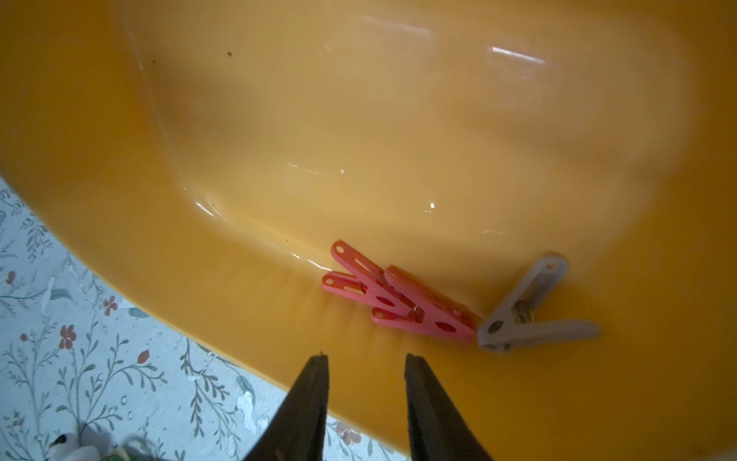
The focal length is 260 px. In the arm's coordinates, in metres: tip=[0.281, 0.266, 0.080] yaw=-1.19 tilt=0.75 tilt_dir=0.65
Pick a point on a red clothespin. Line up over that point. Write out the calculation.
Red clothespin: at (408, 306)
Where the gripper would land: (388, 348)
Offset right in the image ≈ 0.012 m
Offset up in the image ≈ 0.021 m
Image right, in the arm's axes = (cos(yaw), sin(yaw)) = (cos(-1.19), sin(-1.19)) = (0.372, -0.928)
Image up, in the arm's axes = (-sin(yaw), cos(yaw)) = (0.928, 0.372)
Move = offset right × image right + offset up × image up = 0.012 × (0.372, -0.928) + 0.021 × (0.928, 0.372) = (0.024, -0.003) m
Goal = tip + move = (0.281, 0.266) + (0.024, -0.003) = (0.305, 0.263) m
Distance to move = √(0.024² + (-0.003)²) = 0.024 m
Lined up before the move (within 0.02 m)? 0.024 ≥ 0.02, so no
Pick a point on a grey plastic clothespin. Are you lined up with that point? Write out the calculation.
Grey plastic clothespin: at (510, 329)
Where the gripper would land: (388, 348)
Offset right in the image ≈ 0.059 m
Offset up in the image ≈ 0.013 m
Image right, in the arm's axes = (cos(yaw), sin(yaw)) = (cos(-1.19), sin(-1.19)) = (0.372, -0.928)
Image up, in the arm's axes = (-sin(yaw), cos(yaw)) = (0.928, 0.372)
Move = offset right × image right + offset up × image up = 0.059 × (0.372, -0.928) + 0.013 × (0.928, 0.372) = (0.034, -0.050) m
Goal = tip + move = (0.281, 0.266) + (0.034, -0.050) = (0.315, 0.216) m
Distance to move = √(0.034² + (-0.050)²) = 0.060 m
Lined up (within 0.02 m)? 0.060 ≥ 0.02, so no
